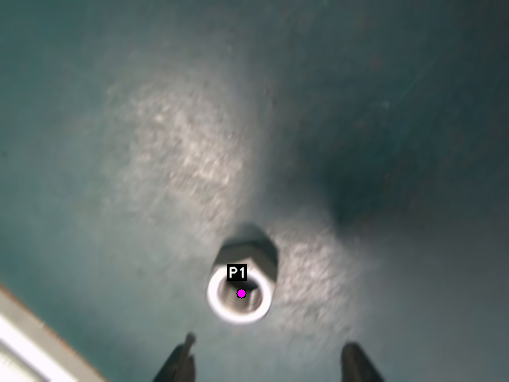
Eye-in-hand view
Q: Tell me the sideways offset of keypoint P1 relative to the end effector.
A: 0.3 inches to the left
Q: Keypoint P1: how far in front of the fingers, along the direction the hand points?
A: ~1.3 inches
